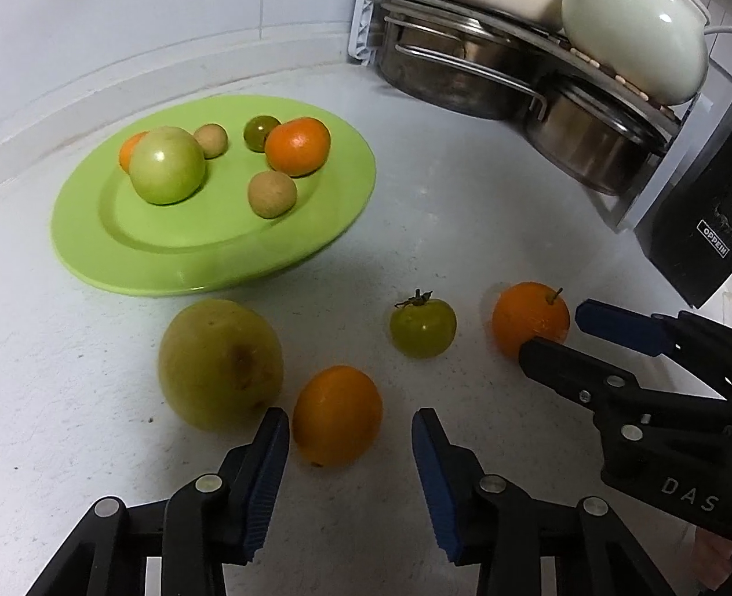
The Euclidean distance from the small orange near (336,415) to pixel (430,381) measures 0.06 m.
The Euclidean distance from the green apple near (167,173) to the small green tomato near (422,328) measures 0.16 m.
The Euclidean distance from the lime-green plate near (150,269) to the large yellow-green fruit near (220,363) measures 0.09 m.
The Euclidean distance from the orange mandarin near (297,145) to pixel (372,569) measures 0.22 m.
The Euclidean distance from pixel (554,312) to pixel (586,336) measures 0.07 m.
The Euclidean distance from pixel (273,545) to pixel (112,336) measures 0.12 m.
